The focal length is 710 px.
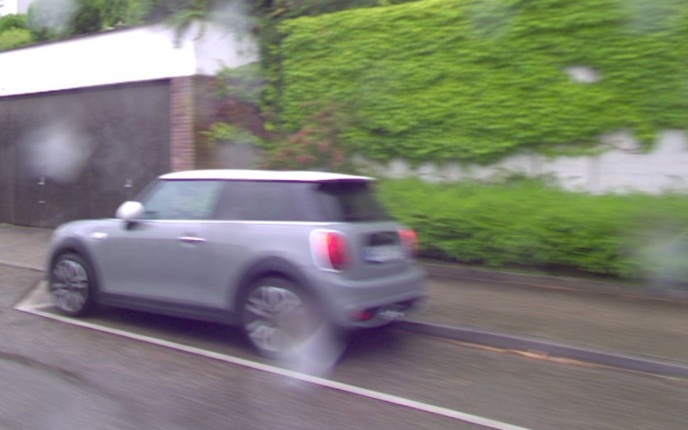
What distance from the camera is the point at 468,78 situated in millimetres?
10670

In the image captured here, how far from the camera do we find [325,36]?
39.1 feet

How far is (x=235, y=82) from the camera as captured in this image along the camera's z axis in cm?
1209

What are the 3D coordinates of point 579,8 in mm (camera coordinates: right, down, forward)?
(3049, -2656, 9747)

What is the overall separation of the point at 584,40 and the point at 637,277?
3.31 m

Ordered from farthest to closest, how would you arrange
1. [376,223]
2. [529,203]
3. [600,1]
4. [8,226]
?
[8,226] → [600,1] → [529,203] → [376,223]

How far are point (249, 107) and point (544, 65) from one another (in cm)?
494

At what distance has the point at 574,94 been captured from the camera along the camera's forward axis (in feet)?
32.6

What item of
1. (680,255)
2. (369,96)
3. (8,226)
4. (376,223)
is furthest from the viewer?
(8,226)

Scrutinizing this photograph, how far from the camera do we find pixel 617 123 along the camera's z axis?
965 centimetres

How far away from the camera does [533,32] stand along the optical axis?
10.1m

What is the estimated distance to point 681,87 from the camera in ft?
30.0

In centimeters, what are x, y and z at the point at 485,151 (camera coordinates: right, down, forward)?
(197, -91, 1054)

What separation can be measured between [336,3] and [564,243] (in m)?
5.91

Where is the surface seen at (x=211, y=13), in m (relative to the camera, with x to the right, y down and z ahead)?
(-2.20, -3.26, 11.46)

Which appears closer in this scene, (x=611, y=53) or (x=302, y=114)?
(x=611, y=53)

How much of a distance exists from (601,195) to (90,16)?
10.2 metres

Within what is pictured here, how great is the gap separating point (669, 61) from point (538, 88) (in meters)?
1.57

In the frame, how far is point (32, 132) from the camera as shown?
13928 mm

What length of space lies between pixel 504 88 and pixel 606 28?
4.84ft

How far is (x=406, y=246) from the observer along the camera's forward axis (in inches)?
239

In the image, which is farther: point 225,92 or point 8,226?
point 8,226

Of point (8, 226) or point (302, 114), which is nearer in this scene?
point (302, 114)
